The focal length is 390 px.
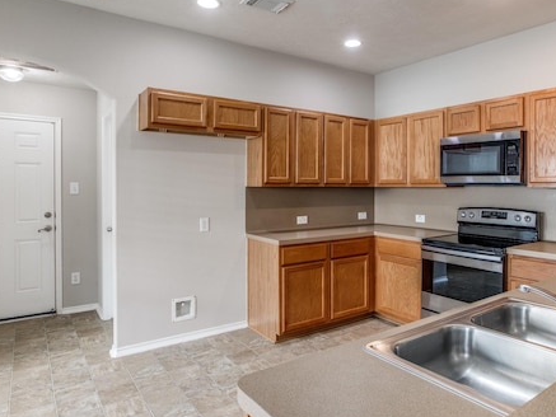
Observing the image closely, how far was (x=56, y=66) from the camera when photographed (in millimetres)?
3052

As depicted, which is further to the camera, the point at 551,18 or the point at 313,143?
the point at 313,143

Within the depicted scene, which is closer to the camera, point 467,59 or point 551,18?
point 551,18

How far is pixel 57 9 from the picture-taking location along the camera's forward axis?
302 centimetres

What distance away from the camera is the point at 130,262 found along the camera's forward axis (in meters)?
3.39

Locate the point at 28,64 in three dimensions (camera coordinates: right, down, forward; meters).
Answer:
(-2.30, -1.36, 3.82)

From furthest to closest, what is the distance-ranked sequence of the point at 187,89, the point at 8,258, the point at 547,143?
the point at 8,258 → the point at 187,89 → the point at 547,143

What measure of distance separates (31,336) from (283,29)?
368 cm

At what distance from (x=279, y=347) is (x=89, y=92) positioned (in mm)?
3641

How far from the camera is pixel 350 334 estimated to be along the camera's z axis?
145 inches

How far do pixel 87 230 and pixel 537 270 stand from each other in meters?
4.58

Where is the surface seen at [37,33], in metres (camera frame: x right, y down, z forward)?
(-1.73, -1.28, 2.96)

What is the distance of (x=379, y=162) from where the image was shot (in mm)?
4364

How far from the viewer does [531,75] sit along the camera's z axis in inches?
122

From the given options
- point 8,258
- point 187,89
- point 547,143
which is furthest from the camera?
point 8,258

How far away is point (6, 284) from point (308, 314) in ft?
10.7

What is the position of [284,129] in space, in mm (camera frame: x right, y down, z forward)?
(75, -782, 3784)

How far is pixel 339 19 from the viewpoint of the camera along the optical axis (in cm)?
308

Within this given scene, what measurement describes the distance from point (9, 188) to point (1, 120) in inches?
28.7

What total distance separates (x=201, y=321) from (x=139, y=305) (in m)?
0.58

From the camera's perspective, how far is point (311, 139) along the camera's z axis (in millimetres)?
3963

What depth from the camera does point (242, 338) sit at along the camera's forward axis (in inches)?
145

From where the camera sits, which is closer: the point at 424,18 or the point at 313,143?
the point at 424,18
